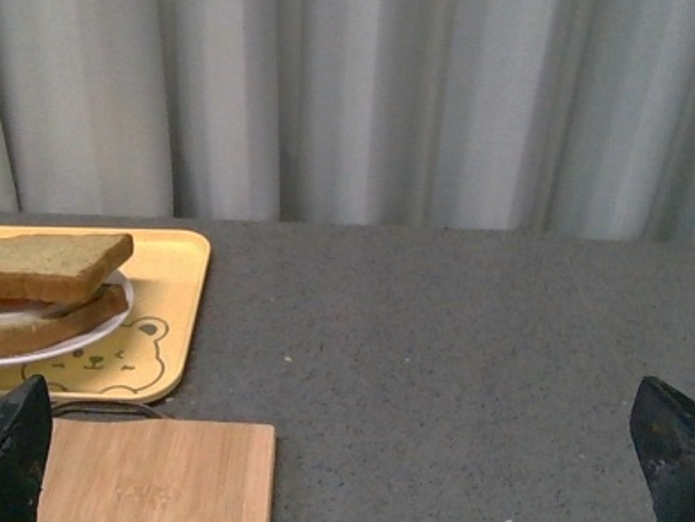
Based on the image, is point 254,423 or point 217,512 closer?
point 217,512

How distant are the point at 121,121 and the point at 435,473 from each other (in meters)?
0.423

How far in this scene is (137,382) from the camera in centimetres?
49.7

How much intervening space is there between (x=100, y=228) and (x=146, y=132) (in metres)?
0.108

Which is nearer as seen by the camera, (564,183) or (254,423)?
(254,423)

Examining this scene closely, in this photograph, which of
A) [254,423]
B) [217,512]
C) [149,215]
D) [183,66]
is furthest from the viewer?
[149,215]

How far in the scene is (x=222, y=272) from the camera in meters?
0.636

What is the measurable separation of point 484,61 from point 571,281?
0.214m

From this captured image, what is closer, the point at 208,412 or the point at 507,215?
the point at 208,412

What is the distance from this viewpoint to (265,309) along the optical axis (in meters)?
0.587

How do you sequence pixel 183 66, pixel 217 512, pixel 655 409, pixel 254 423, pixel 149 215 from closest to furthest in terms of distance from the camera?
pixel 655 409, pixel 217 512, pixel 254 423, pixel 183 66, pixel 149 215

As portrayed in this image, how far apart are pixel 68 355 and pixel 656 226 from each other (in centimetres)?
59.0

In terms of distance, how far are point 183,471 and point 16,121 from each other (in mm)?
423

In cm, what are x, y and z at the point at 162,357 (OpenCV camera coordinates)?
(-13.9, 7.3, 52.2)

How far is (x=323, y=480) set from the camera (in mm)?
441

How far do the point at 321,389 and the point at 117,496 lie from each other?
0.163m

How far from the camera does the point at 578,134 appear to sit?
2.364 ft

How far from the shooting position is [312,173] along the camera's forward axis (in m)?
0.726

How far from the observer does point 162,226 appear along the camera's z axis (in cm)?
69.9

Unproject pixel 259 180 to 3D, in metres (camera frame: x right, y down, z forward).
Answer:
(-0.088, -0.081, 0.700)

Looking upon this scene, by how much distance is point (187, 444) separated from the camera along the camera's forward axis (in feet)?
1.436

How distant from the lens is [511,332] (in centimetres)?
58.3

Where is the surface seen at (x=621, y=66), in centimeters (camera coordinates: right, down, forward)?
(25.0, -17.9, 67.1)
